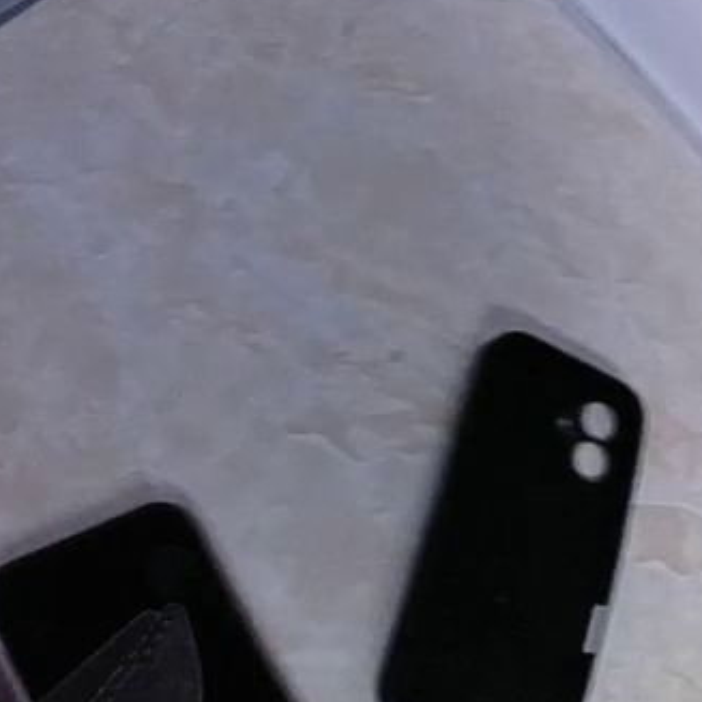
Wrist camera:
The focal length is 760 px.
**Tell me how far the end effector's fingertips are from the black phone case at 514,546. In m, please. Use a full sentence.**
The black phone case at 514,546 sits 0.172 metres from the gripper's fingertips.

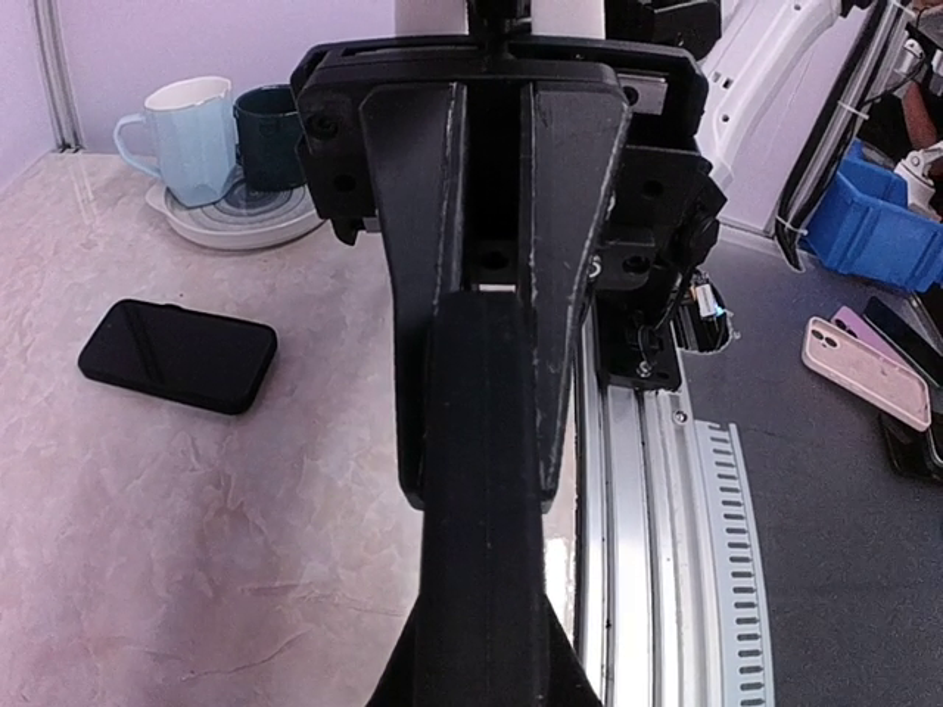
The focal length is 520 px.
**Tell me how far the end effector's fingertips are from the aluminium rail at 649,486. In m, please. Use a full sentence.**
The aluminium rail at 649,486 sits 0.265 metres from the gripper's fingertips.

